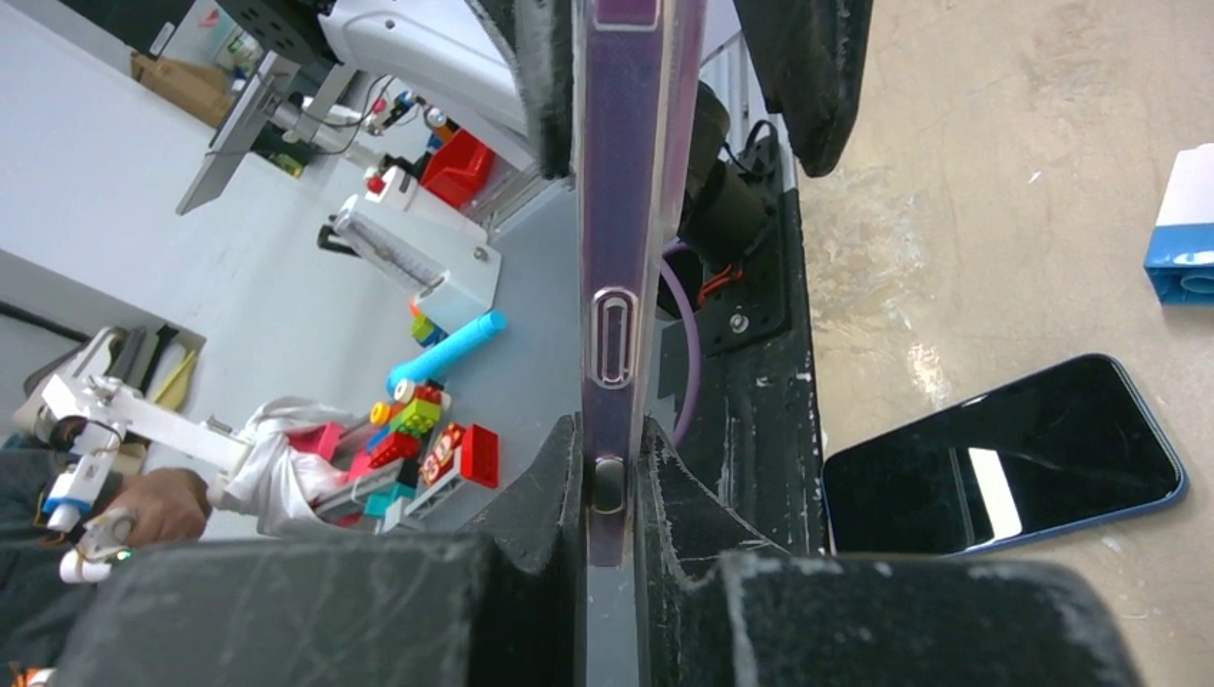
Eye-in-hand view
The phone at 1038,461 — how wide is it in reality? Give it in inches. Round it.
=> About 3 inches, judging by the image.
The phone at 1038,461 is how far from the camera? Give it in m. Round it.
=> 0.27 metres.
